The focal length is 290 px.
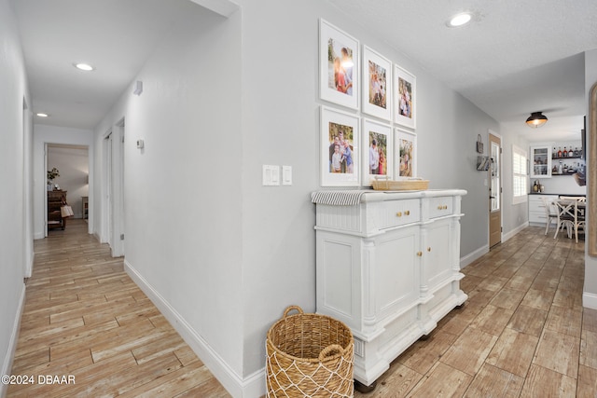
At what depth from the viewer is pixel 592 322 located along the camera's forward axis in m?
2.38

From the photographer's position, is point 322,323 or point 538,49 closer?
point 322,323

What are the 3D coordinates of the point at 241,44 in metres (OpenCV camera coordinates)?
(-0.30, -0.80, 1.51)

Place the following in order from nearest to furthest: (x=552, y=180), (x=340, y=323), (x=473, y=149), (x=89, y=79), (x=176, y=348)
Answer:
(x=340, y=323), (x=176, y=348), (x=89, y=79), (x=473, y=149), (x=552, y=180)

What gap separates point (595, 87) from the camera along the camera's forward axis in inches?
104

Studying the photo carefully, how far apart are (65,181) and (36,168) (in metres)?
3.95

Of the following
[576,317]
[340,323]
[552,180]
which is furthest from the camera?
[552,180]

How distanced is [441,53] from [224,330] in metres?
2.94

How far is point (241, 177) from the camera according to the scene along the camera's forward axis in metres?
1.51

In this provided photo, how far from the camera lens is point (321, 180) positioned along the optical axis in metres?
1.89

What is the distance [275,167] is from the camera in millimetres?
1639

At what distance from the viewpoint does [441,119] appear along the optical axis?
3424 mm

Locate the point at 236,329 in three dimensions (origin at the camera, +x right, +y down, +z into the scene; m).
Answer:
(-0.33, 0.70, 1.58)

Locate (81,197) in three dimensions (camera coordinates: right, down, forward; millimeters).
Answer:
(-6912, -59, 9328)

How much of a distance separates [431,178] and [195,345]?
9.12 ft

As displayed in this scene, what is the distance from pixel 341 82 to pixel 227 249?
136cm

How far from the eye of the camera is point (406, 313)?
1.96 m

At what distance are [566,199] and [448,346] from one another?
608cm

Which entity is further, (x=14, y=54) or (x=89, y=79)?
(x=89, y=79)

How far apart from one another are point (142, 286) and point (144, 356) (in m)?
1.30

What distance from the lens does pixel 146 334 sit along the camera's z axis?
220 centimetres

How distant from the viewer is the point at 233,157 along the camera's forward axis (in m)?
1.57

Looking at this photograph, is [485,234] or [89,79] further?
[485,234]
